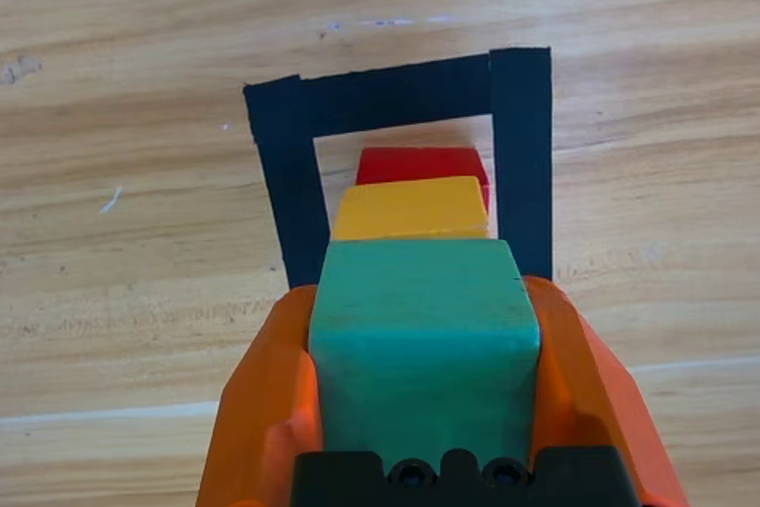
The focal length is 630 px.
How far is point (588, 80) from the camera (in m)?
0.21
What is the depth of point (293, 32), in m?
0.20
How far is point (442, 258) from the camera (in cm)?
12.7
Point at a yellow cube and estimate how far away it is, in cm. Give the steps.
Position in the image: (440, 208)
Opposite edges: (339, 210), (483, 206)
Apparent size = √((483 - 339)² + (210 - 206)²) = 144 px
Physical size ≈ 3.7 cm
Distance = focal length · physical size / apparent size = 630 · 3.7 / 144 = 16.2 cm
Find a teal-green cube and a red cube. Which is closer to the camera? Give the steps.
Teal-green cube: at (423, 338), depth ≈ 10.7 cm
Red cube: at (384, 165), depth ≈ 20.8 cm
Comparison: 10.7 < 20.8
Closer to the camera: teal-green cube
